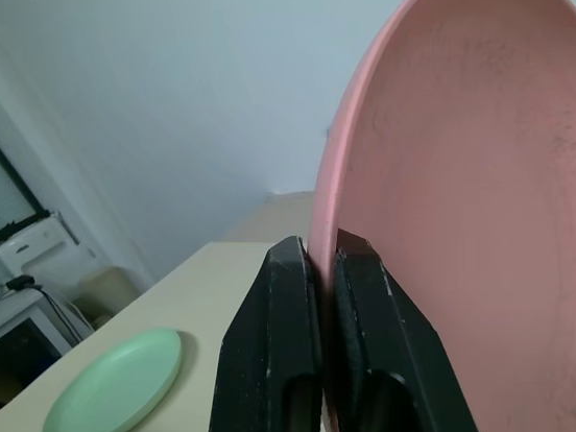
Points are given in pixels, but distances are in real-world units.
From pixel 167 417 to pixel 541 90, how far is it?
1.454ft

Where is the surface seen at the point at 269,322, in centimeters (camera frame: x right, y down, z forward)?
(-0.3, 1.7, 6.5)

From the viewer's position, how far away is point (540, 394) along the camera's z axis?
0.152m

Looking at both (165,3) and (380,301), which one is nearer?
(380,301)

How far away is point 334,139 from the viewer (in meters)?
0.084

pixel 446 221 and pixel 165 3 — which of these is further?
pixel 165 3

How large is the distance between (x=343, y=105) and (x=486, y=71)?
0.282ft

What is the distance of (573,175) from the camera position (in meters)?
0.176

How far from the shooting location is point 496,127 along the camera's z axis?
15.5 cm

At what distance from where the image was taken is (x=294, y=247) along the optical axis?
3.21 inches

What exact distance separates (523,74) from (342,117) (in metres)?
0.110

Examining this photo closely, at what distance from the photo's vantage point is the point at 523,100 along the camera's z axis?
16.1 centimetres

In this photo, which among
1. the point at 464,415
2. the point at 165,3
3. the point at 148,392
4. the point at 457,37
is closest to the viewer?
the point at 464,415

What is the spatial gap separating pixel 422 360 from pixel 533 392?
0.121 metres

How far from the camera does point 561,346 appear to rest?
0.542 ft

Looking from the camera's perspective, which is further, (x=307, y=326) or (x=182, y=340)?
(x=182, y=340)

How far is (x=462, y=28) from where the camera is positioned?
12.9 cm

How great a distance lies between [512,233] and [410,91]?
0.246ft

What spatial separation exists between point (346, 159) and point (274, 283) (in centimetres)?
2.8

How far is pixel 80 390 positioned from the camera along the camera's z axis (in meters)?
0.544

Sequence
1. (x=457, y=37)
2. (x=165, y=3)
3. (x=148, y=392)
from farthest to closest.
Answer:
1. (x=165, y=3)
2. (x=148, y=392)
3. (x=457, y=37)

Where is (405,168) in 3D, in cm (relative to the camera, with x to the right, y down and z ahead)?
(3.5, -1.4, 12.4)

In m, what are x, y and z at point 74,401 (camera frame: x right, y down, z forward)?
(-0.283, 0.246, 0.529)
